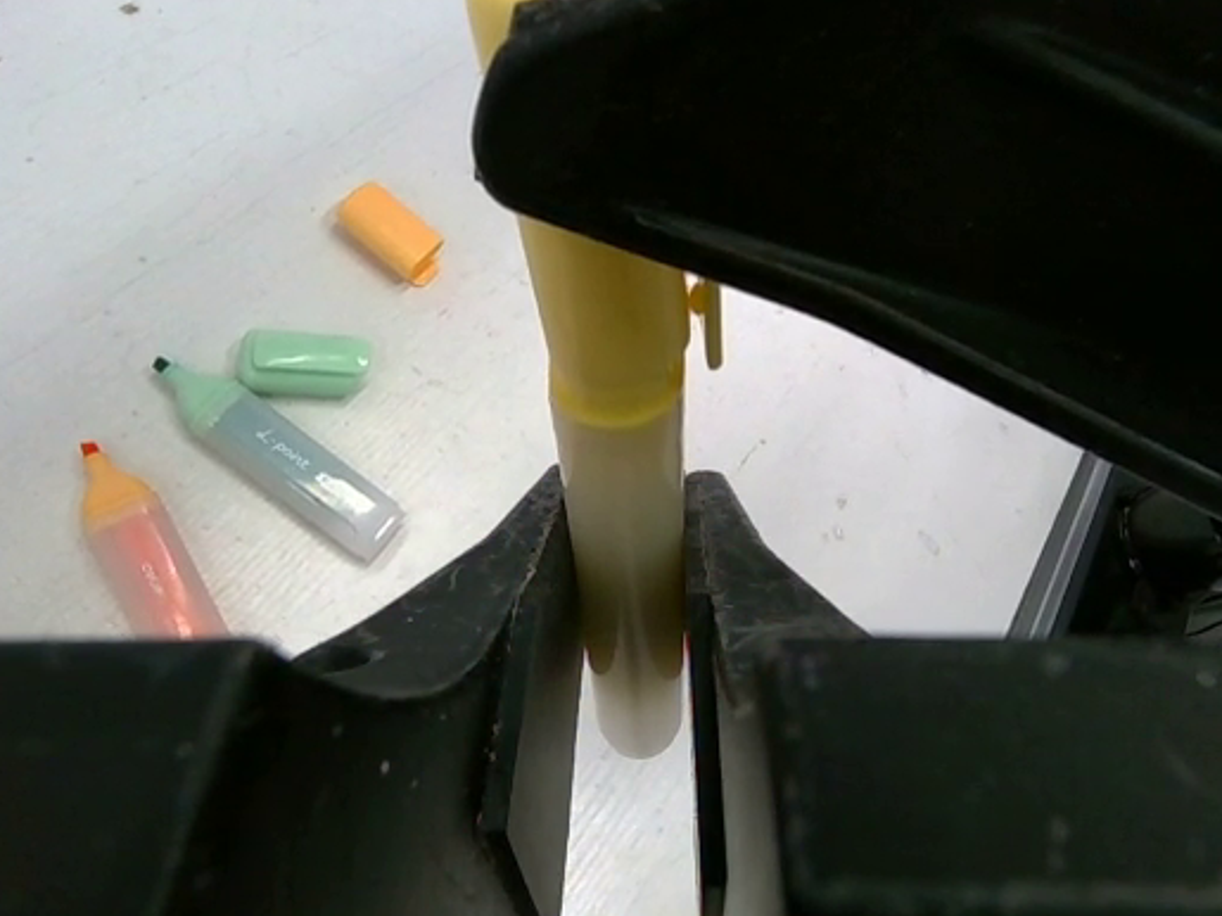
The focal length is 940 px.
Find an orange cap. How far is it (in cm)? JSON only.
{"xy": [387, 229], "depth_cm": 37.8}
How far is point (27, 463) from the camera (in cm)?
30.6
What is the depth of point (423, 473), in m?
0.362
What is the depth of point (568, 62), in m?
0.062
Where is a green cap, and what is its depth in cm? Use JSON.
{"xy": [281, 364], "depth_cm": 33.9}
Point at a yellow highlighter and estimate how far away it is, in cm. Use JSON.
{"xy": [613, 307], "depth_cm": 8.3}
